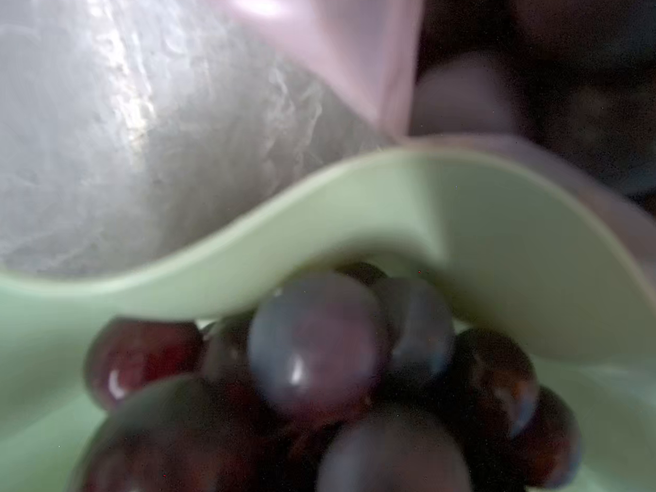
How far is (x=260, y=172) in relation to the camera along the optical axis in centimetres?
10.3

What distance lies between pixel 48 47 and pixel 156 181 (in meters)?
0.034

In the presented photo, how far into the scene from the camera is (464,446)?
0.231 feet

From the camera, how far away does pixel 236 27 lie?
0.289ft

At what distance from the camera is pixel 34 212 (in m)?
0.111

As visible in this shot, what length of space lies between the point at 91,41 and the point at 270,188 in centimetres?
5.0

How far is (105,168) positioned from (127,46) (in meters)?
0.030

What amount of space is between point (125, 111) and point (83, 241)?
40 mm

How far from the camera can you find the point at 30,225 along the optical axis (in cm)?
11.3

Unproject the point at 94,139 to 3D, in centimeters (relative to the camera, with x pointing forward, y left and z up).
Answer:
(10.2, 5.9, 2.6)

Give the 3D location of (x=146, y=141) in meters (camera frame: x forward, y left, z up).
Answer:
(0.101, 0.046, 0.026)

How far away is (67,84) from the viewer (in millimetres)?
96

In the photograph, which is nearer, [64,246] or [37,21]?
[37,21]

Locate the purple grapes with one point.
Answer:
[320,349]

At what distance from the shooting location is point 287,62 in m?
0.090

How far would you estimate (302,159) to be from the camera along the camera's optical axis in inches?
3.97

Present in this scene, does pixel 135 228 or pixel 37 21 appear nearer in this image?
pixel 37 21
